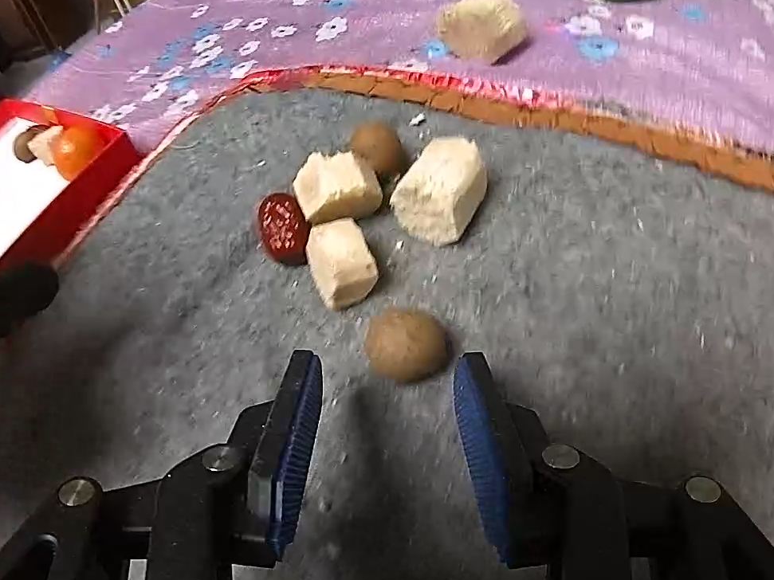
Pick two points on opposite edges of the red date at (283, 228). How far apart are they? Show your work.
Actual size: about 2.6 cm
Endpoints: (283, 193), (283, 263)
Size in pixels = 263 - 193 = 70 px
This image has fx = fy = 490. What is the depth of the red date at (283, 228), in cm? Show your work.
Depth = focal length * actual size / size in pixels = 490 * 2.6 / 70 = 18.2 cm
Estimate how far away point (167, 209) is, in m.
0.212
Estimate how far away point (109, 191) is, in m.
0.230
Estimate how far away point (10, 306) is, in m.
0.120
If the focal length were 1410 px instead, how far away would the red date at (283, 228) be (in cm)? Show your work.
Depth = focal length * actual size / size in pixels = 1410 * 2.6 / 70 = 52.4 cm
